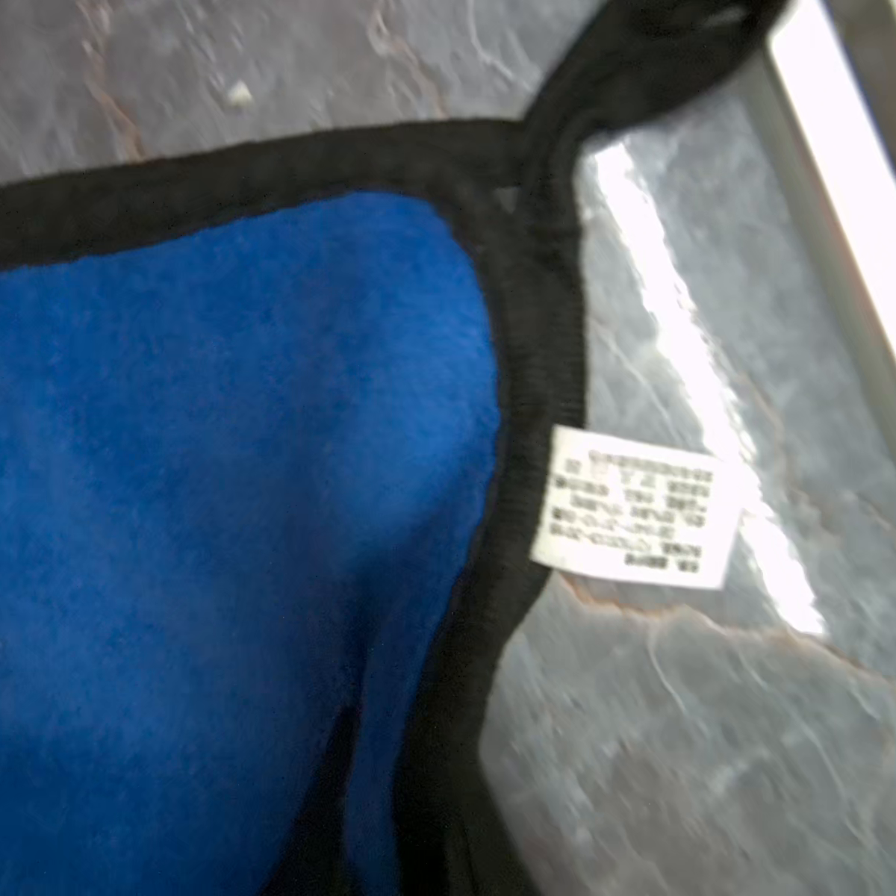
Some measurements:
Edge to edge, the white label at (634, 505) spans 1.3 in.
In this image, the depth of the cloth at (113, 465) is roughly 4.0 in.
